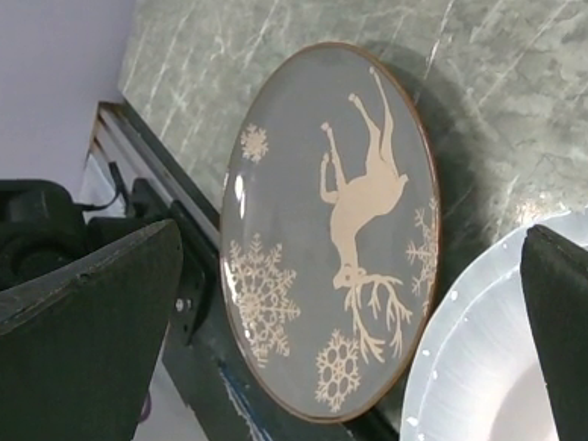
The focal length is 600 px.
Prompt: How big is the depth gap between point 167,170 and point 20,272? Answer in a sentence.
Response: How much farther point 167,170 is than point 20,272 from the camera: 12.4 cm.

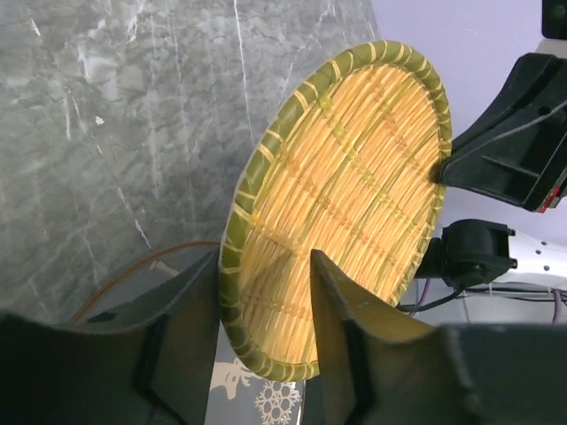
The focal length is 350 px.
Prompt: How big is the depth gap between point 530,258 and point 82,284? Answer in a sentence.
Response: How much farther point 530,258 is than point 82,284 from the camera: 25.1 cm.

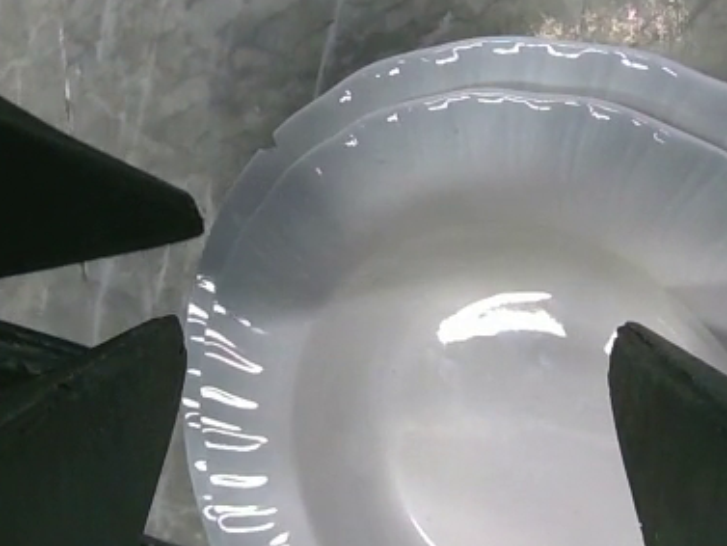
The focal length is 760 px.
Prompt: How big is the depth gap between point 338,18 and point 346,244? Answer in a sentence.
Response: How much farther point 338,18 is than point 346,244 from the camera: 3.9 cm.

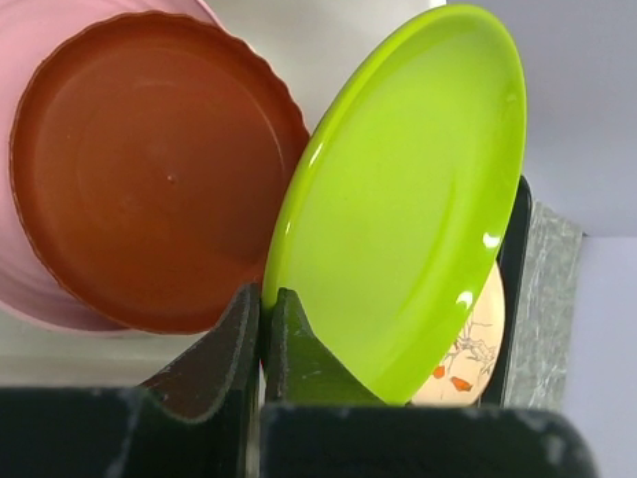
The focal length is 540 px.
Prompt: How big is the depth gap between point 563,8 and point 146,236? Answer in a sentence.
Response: How much farther point 563,8 is than point 146,236 from the camera: 8.0 cm.

